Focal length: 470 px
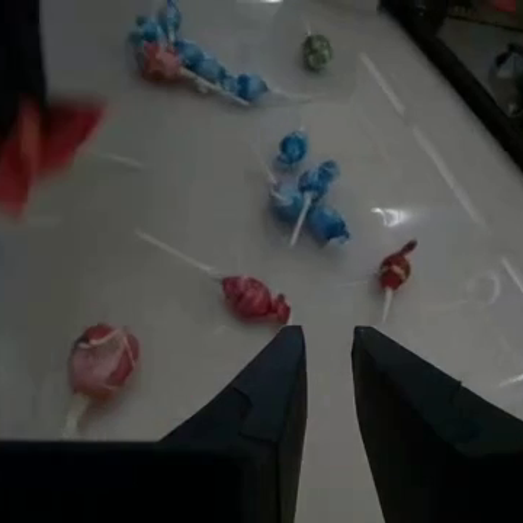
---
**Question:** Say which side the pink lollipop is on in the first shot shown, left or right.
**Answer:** left

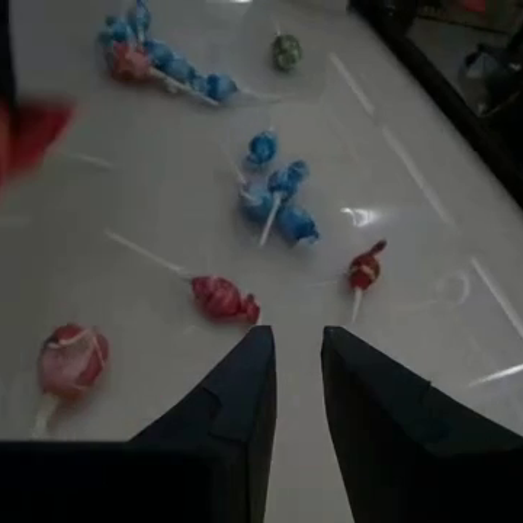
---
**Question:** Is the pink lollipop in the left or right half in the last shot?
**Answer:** left

